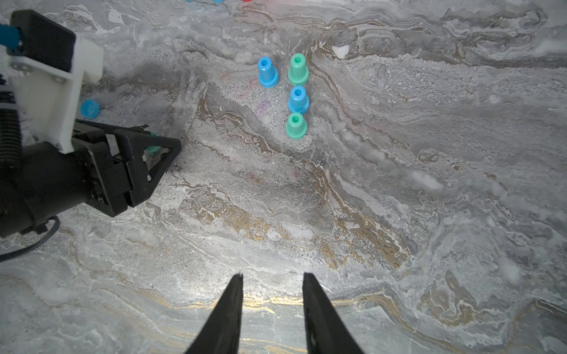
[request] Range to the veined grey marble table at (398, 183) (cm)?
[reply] 22.8 centimetres.
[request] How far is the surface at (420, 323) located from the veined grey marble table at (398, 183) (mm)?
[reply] roughly 137 millimetres
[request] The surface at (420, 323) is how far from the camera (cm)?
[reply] It's roughly 20.9 centimetres from the lens.
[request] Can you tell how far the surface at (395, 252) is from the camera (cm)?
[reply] It's 22.0 centimetres away.
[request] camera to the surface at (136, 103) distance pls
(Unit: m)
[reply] Maybe 0.292 metres.
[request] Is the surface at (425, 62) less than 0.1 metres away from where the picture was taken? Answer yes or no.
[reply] no
